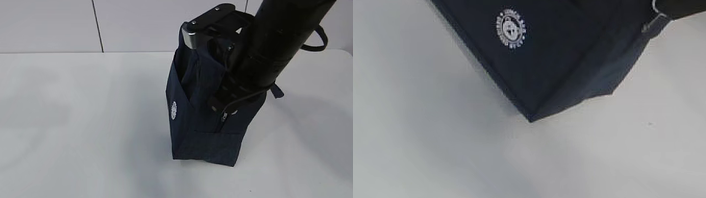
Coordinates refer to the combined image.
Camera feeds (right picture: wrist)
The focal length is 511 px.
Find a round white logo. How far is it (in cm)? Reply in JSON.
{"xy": [513, 27], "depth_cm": 44.3}
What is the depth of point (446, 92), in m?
0.52
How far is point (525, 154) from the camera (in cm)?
50.2
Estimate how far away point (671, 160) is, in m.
0.53
